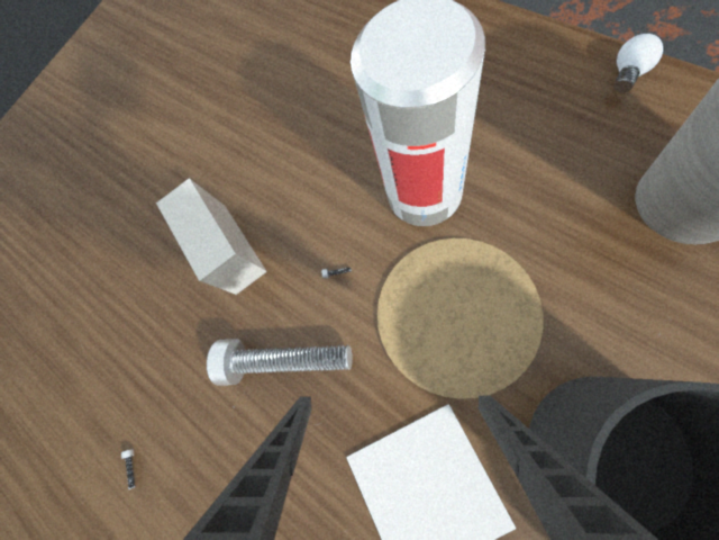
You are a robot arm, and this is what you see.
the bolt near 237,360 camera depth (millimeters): 244
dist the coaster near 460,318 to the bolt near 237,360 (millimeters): 149
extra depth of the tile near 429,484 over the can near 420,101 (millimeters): 80
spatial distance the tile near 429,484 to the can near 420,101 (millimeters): 209
